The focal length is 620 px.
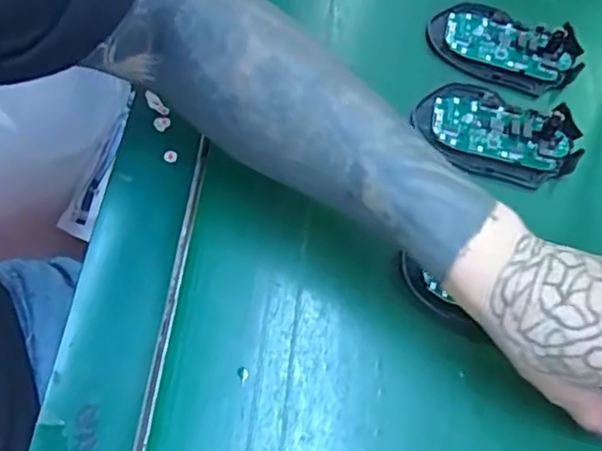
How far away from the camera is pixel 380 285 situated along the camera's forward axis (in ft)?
1.23

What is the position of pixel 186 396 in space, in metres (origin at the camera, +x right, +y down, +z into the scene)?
(-0.061, 0.092, 0.336)

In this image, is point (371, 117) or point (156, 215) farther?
point (156, 215)

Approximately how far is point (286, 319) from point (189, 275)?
65 millimetres

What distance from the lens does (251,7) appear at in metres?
0.32

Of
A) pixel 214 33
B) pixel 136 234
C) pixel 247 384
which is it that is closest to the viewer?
pixel 214 33

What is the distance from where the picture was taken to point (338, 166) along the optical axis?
0.32m

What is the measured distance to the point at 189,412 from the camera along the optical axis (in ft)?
1.09

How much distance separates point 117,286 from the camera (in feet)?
1.17

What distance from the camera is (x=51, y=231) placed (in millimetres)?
846

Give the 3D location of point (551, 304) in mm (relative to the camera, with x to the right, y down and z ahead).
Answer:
(120, 38, 296)

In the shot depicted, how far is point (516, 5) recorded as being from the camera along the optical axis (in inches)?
20.79

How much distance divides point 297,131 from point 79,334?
6.26 inches

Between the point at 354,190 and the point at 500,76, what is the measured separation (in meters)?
0.21

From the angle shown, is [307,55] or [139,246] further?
[139,246]

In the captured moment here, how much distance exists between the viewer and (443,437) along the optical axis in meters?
0.34

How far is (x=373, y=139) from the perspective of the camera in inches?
12.47

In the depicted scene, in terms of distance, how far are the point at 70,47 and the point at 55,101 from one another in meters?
0.36

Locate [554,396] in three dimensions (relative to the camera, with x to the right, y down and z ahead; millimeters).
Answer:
(130, 88, 318)

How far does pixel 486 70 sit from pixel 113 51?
0.28 metres

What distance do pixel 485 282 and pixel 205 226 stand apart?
0.17m

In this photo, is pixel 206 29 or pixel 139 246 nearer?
pixel 206 29

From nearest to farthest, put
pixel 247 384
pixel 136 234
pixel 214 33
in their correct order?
pixel 214 33 → pixel 247 384 → pixel 136 234
